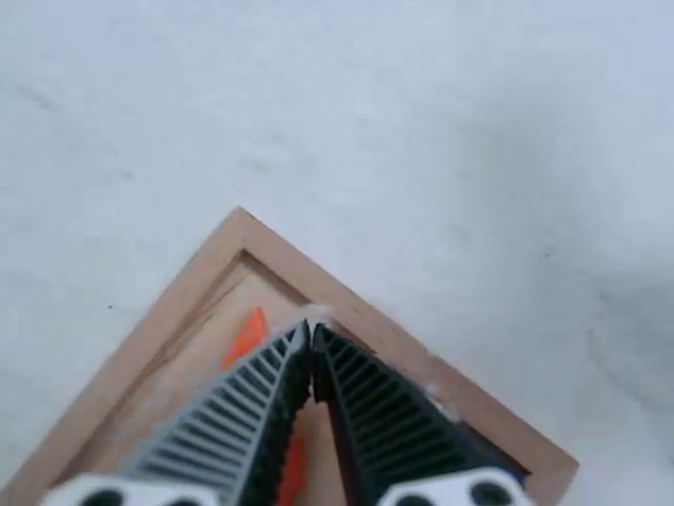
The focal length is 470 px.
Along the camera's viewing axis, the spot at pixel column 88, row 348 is 0.140 meters out.
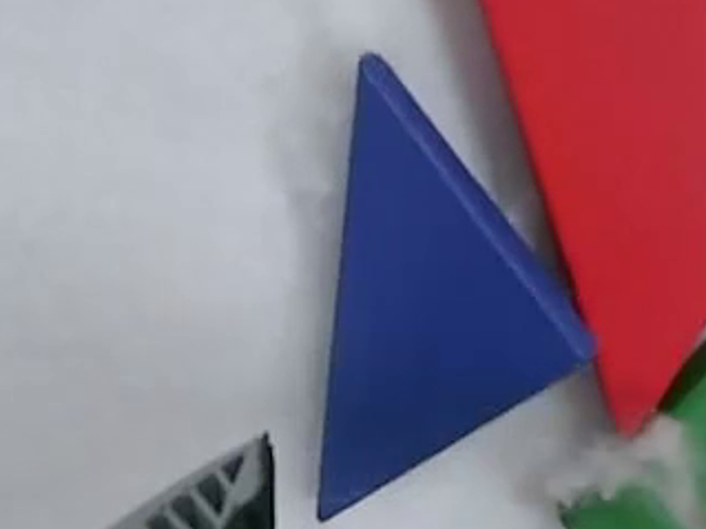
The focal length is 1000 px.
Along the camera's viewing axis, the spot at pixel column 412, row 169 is 0.127 meters out.
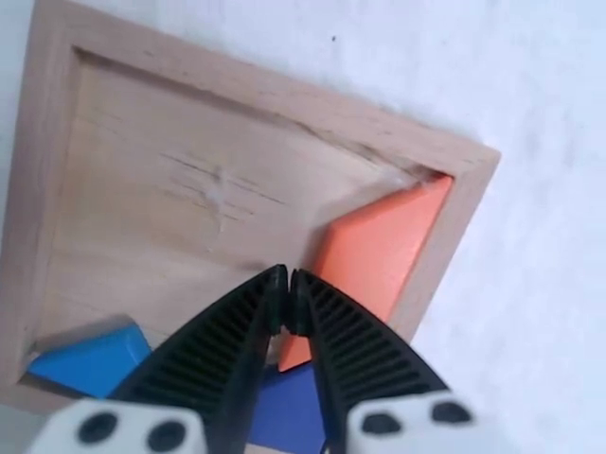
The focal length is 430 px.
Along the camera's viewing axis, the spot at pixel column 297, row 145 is 0.109 meters out.
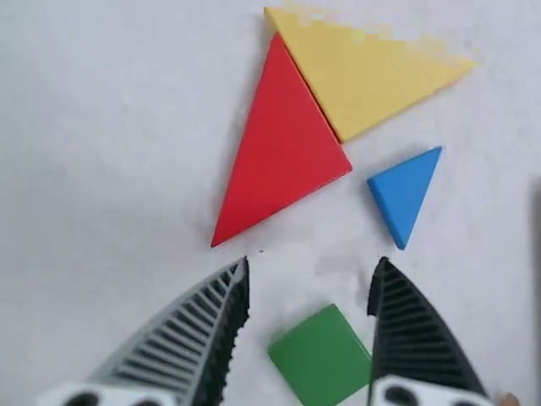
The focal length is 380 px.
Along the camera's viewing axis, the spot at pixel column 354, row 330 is 0.165 meters out.
